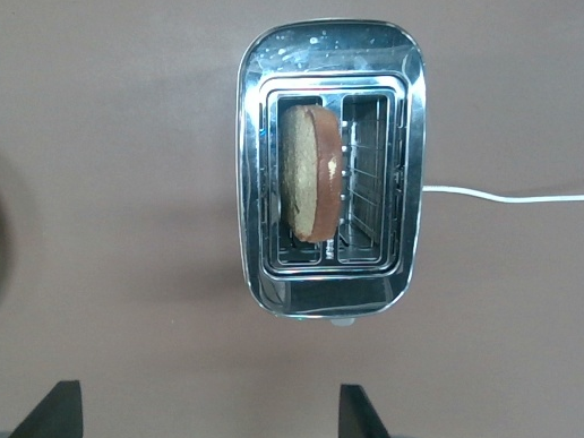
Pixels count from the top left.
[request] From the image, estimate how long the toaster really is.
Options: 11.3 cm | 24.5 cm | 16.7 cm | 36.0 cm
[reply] 24.5 cm
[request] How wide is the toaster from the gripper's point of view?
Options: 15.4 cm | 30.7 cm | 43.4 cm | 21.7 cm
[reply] 15.4 cm
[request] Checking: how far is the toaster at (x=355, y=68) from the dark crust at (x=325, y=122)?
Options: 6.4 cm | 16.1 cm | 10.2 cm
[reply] 6.4 cm
